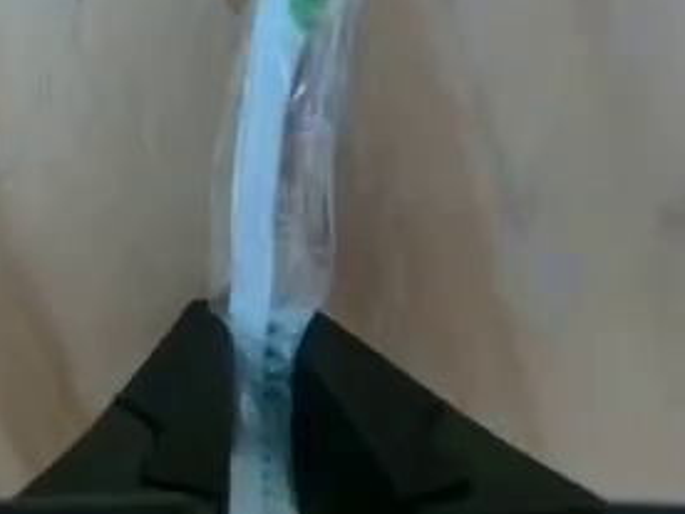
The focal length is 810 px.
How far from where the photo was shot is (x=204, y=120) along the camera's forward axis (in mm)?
96

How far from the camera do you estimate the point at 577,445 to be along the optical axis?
4.68 inches

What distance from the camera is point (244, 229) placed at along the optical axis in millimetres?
95

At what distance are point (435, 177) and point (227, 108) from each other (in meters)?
0.028

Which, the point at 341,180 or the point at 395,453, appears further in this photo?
the point at 341,180

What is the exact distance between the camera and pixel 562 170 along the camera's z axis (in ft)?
0.360

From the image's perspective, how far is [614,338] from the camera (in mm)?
117

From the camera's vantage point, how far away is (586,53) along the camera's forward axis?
0.107 m

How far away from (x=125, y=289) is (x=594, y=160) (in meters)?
0.062

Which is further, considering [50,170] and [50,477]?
[50,170]

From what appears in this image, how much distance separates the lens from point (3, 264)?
9.3 centimetres

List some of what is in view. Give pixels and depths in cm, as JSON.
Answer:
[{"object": "green-handled wrapped toothbrush", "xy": [284, 60], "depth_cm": 9.2}]

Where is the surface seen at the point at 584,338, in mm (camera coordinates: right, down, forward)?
(31, 10, 116)

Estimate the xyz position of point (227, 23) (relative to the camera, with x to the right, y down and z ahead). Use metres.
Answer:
(-0.014, -0.028, 0.094)

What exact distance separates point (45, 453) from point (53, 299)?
20mm

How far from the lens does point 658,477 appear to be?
4.85 inches

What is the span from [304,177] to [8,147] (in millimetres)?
35
